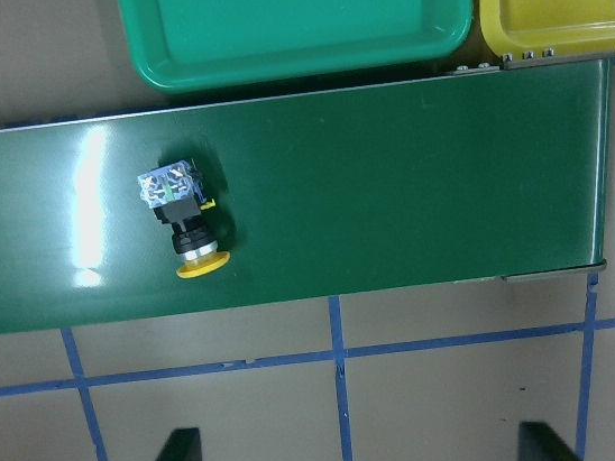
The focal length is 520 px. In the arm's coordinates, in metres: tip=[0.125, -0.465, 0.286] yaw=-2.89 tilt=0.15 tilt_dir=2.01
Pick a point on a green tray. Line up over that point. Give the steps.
Green tray: at (199, 35)
Where the gripper would land: (324, 245)
Gap right in the picture ≈ -0.090 m
Gap up in the picture ≈ 0.155 m
Picture right, in the arm's axes = (cos(yaw), sin(yaw)) = (cos(-2.89), sin(-2.89)) = (-0.969, -0.249)
Picture up, in the arm's axes = (-sin(yaw), cos(yaw)) = (0.249, -0.969)
Move = gap right · picture right + gap up · picture up = -0.090 · (-0.969, -0.249) + 0.155 · (0.249, -0.969) = (0.126, -0.128) m
Goal = tip + move = (0.125, -0.465) + (0.126, -0.128) = (0.251, -0.593) m
Length of the move = √(0.126² + (-0.128)²) = 0.180 m
Already lined up (within 0.02 m)? 0.180 ≥ 0.02, so no
